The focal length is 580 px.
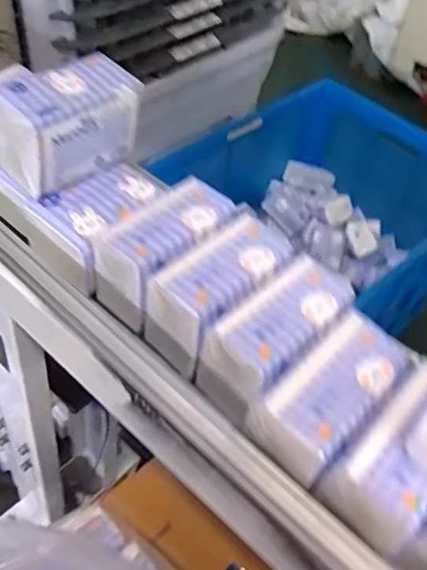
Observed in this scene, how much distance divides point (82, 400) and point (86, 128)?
423mm

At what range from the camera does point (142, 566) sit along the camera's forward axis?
1.841ft

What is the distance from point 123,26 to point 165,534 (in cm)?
86.1

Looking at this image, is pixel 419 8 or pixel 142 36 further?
pixel 419 8

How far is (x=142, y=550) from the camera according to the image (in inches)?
22.56

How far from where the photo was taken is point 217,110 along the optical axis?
4.554 ft

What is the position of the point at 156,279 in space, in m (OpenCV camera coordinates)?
(-0.046, -0.005, 0.462)

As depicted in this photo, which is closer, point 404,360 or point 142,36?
point 404,360

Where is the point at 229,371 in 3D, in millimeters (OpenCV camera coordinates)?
(12, 67, 441)

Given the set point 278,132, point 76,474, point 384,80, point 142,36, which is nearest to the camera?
point 142,36

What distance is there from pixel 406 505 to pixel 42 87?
42.5 centimetres

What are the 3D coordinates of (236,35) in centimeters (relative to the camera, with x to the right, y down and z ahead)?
(5.1, -55.0, 127.2)

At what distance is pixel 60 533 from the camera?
1.855 feet

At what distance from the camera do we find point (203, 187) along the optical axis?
1.758ft

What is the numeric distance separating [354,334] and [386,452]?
9.6cm

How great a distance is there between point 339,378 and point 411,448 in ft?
0.22

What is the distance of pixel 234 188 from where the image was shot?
1610 millimetres

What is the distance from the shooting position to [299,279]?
1.567ft

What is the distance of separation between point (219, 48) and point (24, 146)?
865mm

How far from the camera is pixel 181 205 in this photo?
20.20 inches

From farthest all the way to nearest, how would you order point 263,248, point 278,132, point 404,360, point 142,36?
1. point 278,132
2. point 142,36
3. point 263,248
4. point 404,360

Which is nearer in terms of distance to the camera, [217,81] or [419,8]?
[217,81]

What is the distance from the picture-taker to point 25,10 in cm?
94.5
